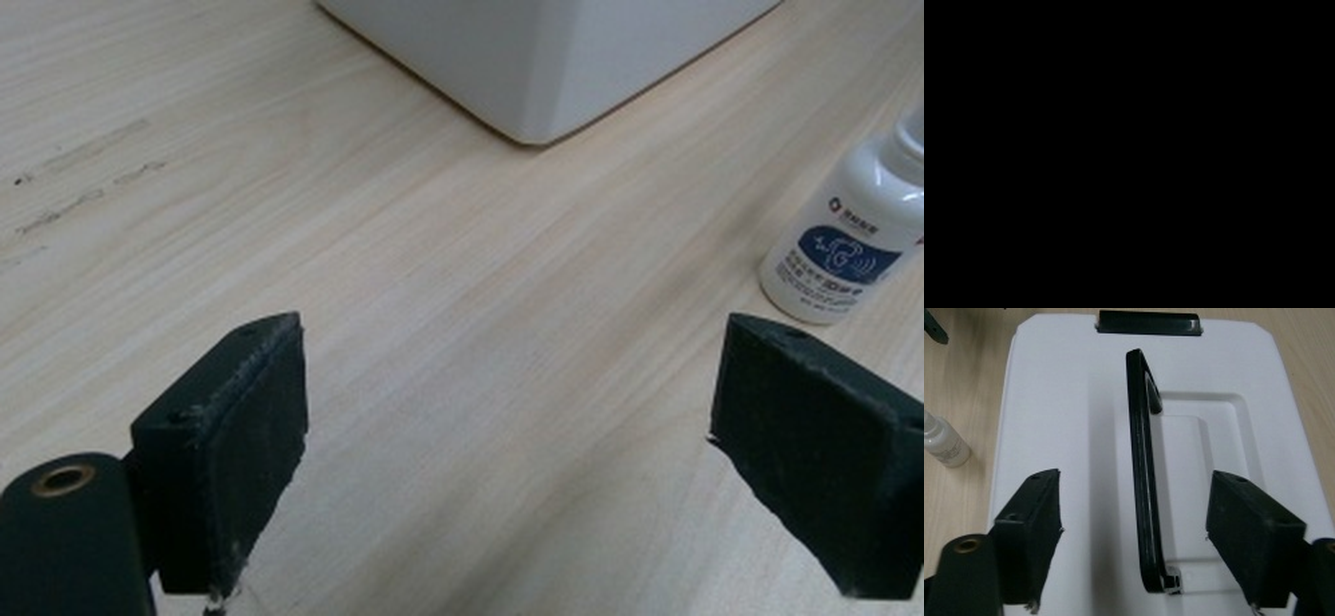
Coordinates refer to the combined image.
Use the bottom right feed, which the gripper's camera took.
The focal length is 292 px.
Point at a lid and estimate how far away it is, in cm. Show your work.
Position in the image: (1062, 414)
Endpoints: (994, 472), (1315, 472)
Size in the image = 1315 - 994 = 321 px
Real size ~ 17.7 cm
Depth = focal length * real size / size in the image = 292 * 17.7 / 321 = 16.1 cm
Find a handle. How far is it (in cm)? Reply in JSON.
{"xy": [1141, 469], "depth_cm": 12.0}
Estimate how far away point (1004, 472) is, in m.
0.149
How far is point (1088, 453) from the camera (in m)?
0.156
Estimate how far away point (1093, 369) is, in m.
0.177
